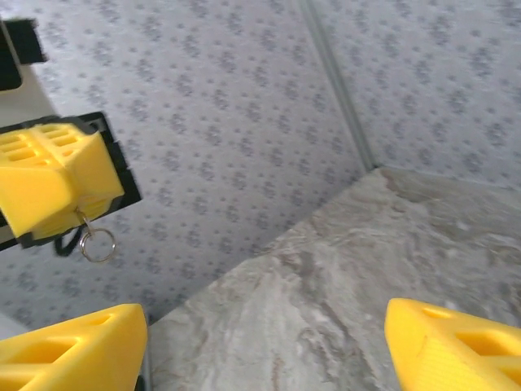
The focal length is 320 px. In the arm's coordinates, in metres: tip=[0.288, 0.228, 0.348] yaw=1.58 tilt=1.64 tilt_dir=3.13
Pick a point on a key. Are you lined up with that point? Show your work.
Key: pixel (83, 220)
Spot straight below the gripper: below the picture
Error right in the picture ~ -0.089 m
Error up in the picture ~ 0.078 m
Picture right, in the arm's axes = (cos(yaw), sin(yaw)) = (cos(1.58), sin(1.58)) = (-0.009, 1.000)
Picture up, in the arm's axes = (-sin(yaw), cos(yaw)) = (-1.000, -0.009)
Move = error right * picture right + error up * picture up = -0.089 * (-0.009, 1.000) + 0.078 * (-1.000, -0.009) = (-0.077, -0.090) m
Target = tip + move = (0.288, 0.228) + (-0.077, -0.090) = (0.211, 0.138) m
Distance to move = sqrt((-0.077)**2 + (-0.090)**2) = 0.118 m
Lined up (within 0.02 m)? 0.118 >= 0.02, so no
